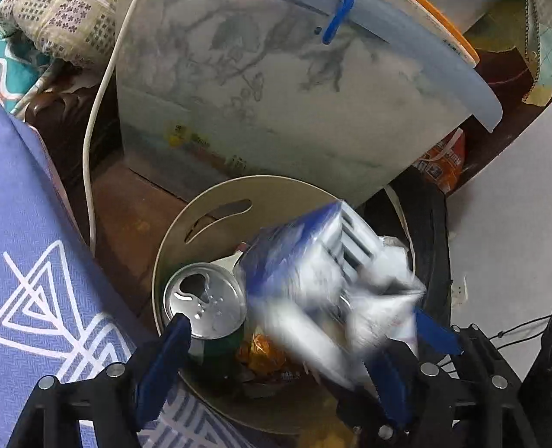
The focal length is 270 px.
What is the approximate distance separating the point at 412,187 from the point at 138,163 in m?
0.710

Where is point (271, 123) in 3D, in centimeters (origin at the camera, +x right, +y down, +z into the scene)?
(-0.5, -10.4, 25.9)

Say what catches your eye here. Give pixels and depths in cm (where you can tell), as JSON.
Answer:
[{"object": "white cable", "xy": [96, 105]}, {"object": "beige trash bin", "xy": [212, 220], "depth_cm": 24.2}, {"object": "purple patterned cover", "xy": [0, 285]}, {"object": "large translucent storage tub", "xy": [281, 90], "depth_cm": 22.8}, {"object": "silver-topped green can", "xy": [205, 302], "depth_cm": 16.2}]

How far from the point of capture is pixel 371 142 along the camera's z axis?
24.5 cm

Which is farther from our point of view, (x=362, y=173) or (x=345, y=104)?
(x=362, y=173)

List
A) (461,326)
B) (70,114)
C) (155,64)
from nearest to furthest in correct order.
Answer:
(155,64) < (70,114) < (461,326)

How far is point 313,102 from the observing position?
8.97 inches

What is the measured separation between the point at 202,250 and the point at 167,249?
7.4 cm

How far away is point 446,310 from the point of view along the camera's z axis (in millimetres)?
582

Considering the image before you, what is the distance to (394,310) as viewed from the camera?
4.29 inches

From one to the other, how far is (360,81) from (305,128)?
7.6 centimetres

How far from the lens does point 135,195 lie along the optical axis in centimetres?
41.7

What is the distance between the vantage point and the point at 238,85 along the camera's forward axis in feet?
0.779

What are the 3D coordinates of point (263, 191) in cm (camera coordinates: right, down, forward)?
(-1.2, -3.1, 25.0)

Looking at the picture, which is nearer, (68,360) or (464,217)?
(68,360)

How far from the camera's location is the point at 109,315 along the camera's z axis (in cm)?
11.9

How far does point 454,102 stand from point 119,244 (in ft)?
1.529

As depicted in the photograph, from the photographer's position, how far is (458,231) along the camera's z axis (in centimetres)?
81.3
